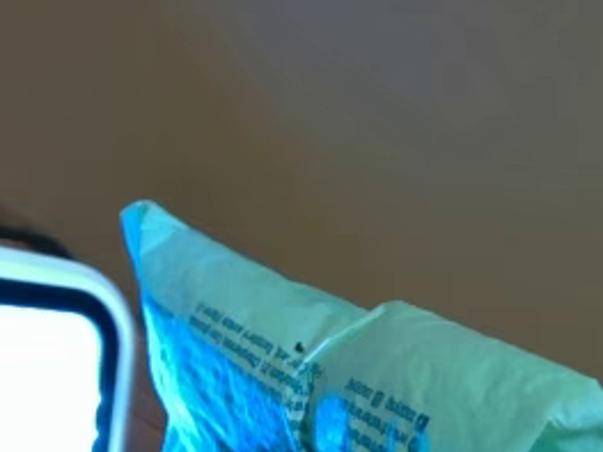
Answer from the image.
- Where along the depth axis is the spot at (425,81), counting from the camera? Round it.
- The camera is 9 inches from the spot at (425,81).
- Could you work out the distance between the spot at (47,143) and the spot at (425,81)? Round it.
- Somewhere around 5 inches.
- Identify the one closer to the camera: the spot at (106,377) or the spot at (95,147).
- The spot at (106,377) is closer.
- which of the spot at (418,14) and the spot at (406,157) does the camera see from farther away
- That would be the spot at (406,157).
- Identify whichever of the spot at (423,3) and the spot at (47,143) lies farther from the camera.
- It's the spot at (47,143).
